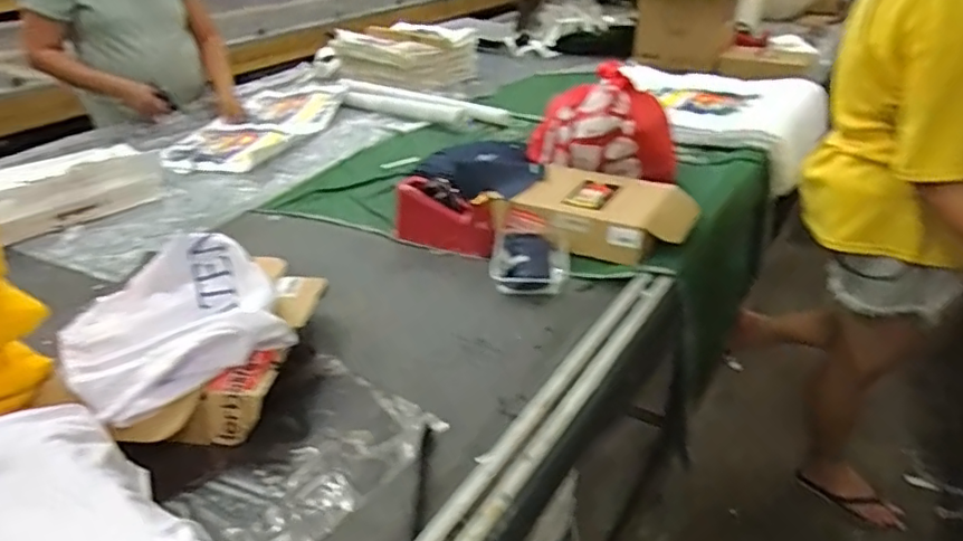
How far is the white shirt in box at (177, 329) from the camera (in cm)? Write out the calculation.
Opposite edges: (64, 379), (269, 276)
True size: about 29.0 cm
Size in the image = sqrt((269 - 64)^2 + (379 - 276)^2) = 229 px
Focal length: about 650 px
Distance = focal length * true size / size in the image = 650 * 29.0 / 229 = 82.3 cm
